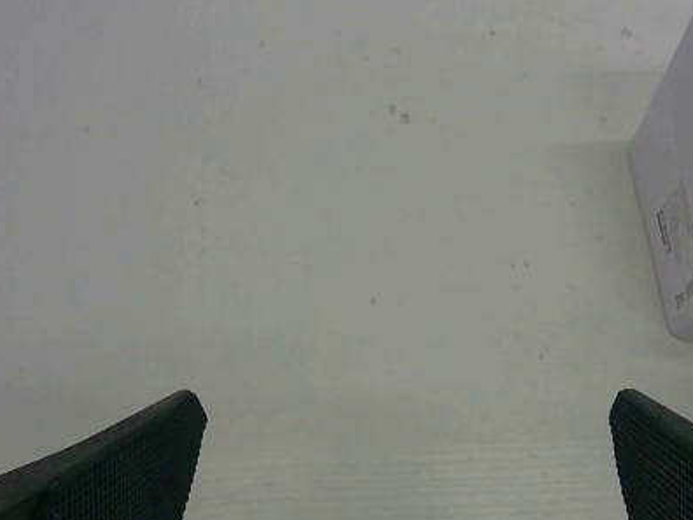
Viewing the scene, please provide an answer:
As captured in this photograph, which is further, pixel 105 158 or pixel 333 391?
pixel 105 158

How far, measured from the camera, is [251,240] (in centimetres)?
42.1

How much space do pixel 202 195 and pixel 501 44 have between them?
231 mm

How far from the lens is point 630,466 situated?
4.87 inches

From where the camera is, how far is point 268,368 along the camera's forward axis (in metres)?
0.38

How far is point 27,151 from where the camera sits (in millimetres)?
456

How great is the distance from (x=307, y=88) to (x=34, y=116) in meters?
0.17

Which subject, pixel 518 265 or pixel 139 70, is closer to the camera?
pixel 518 265

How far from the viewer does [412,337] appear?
38.7 cm

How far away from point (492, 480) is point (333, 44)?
311 mm

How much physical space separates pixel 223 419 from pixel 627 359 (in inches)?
9.03

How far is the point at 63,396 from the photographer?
38.2 cm

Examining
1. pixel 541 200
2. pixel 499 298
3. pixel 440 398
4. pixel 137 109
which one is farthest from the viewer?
pixel 137 109

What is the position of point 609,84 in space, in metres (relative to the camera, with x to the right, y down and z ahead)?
(0.183, -0.122, 0.466)

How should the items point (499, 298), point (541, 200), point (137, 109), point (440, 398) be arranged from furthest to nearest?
1. point (137, 109)
2. point (541, 200)
3. point (499, 298)
4. point (440, 398)

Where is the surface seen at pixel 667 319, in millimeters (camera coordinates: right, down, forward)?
(189, 34, 380)

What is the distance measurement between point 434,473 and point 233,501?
0.345ft

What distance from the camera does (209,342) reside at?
392 millimetres

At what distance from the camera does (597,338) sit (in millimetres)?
381

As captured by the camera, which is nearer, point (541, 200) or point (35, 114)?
point (541, 200)

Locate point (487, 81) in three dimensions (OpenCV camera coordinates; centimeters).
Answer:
(9.7, -12.1, 47.0)

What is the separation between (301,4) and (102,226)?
0.21 m

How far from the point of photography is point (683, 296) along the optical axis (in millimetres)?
358
